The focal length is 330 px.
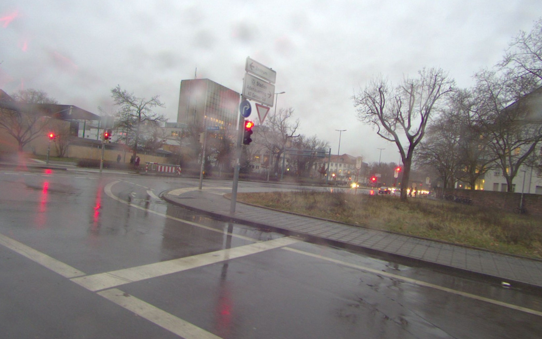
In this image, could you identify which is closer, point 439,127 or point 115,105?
point 439,127

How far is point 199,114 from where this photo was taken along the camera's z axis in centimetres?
1141

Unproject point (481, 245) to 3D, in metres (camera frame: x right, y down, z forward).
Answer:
(6.18, 2.16, 9.62)

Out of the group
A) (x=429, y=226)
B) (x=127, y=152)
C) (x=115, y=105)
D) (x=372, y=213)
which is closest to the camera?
(x=429, y=226)

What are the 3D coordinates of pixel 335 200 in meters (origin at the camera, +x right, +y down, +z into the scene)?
(3.16, 1.46, 16.08)

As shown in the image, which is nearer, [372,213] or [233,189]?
[372,213]

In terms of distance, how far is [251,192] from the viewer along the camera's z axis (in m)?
18.9

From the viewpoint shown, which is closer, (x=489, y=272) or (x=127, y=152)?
(x=489, y=272)

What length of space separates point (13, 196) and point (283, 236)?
8.02 m

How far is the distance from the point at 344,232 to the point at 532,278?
445cm

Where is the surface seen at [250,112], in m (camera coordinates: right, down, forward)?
(-0.72, -1.96, 11.74)

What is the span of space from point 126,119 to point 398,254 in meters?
53.7

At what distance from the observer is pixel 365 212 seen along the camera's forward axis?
1431 centimetres

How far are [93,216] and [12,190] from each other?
18.4 feet

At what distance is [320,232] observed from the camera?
9.59 meters

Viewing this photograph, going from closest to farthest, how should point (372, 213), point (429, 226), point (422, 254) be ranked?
1. point (422, 254)
2. point (429, 226)
3. point (372, 213)

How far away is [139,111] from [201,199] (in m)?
47.2

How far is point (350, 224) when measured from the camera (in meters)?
11.3

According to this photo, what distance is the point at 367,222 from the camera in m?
11.5

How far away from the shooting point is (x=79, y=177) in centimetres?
1721

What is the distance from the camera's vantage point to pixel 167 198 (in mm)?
13540

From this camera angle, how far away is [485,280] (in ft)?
22.7

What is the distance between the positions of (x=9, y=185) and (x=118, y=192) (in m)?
3.69
